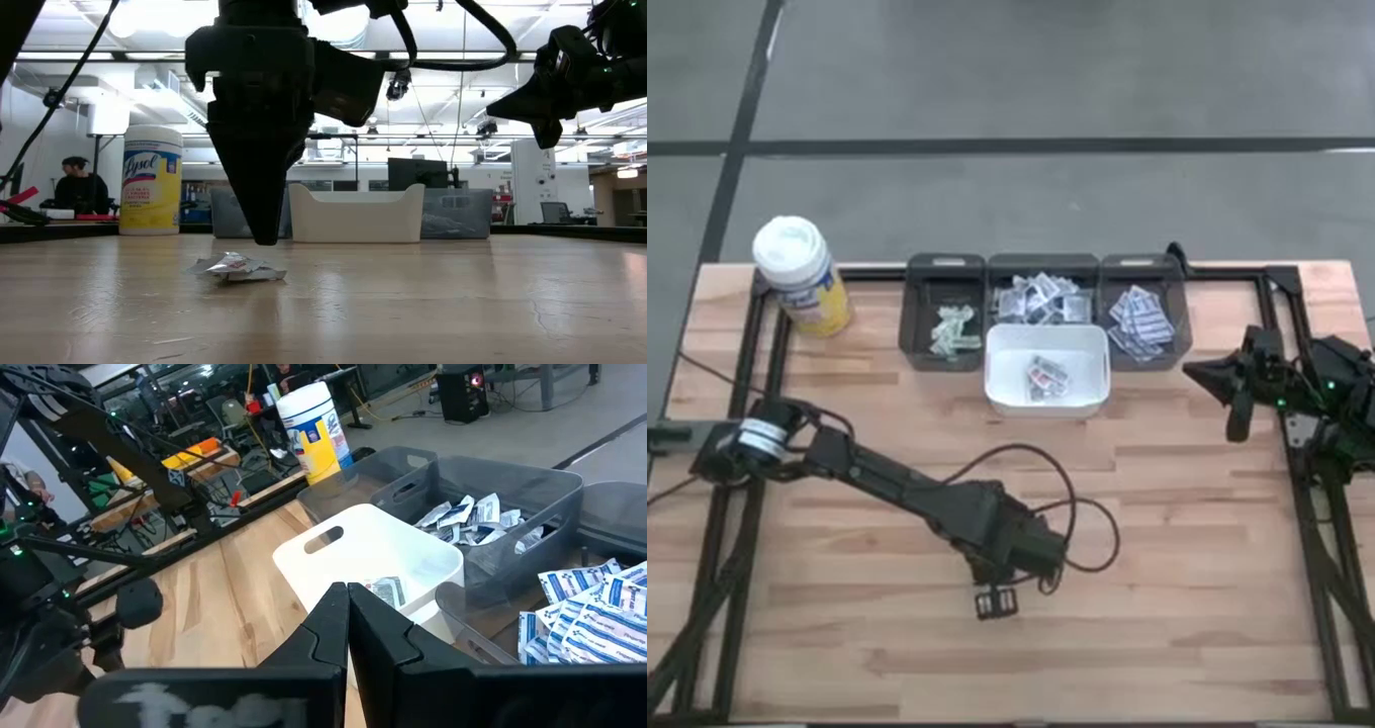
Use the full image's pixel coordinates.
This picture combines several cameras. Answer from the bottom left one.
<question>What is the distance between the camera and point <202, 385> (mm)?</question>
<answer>3854 mm</answer>
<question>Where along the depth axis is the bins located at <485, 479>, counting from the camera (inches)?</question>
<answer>15.7 in</answer>
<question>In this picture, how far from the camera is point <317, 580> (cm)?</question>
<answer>42.6 cm</answer>
